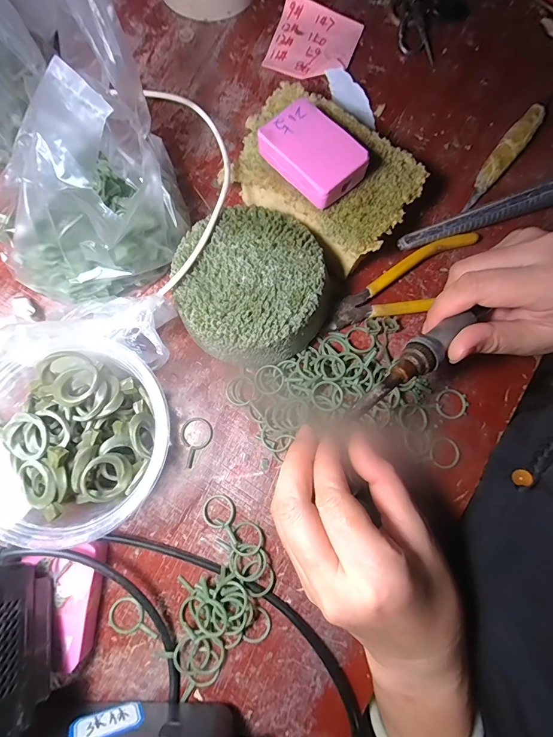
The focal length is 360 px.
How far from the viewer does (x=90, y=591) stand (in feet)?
0.738

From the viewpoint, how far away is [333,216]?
25.0cm

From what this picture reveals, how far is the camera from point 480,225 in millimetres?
286

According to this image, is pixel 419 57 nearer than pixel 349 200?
No

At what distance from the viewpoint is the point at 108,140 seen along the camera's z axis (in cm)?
22.8

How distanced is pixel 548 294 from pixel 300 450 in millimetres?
163

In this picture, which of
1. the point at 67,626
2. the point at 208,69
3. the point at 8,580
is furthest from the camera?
the point at 208,69

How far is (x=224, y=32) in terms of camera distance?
12.93 inches

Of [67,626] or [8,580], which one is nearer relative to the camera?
[8,580]

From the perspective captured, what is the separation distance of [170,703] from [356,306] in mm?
287

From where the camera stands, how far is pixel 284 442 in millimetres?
256

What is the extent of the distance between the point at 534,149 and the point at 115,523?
42.9 centimetres

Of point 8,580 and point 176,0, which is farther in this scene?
point 176,0

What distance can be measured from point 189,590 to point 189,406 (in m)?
0.122

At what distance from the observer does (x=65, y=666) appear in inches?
8.34

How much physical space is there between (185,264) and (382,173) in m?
0.156

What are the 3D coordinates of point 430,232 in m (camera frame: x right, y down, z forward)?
(0.123, -0.108, 0.283)

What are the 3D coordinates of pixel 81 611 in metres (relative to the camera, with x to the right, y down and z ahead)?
(-0.120, 0.149, 0.218)

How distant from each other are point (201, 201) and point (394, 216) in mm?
155

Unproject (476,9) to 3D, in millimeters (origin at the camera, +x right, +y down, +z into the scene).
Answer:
(192, -344, 340)

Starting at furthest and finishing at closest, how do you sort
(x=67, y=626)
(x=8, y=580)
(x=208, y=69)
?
1. (x=208, y=69)
2. (x=67, y=626)
3. (x=8, y=580)

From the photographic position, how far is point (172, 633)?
0.756 feet

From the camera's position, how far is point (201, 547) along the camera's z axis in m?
0.244
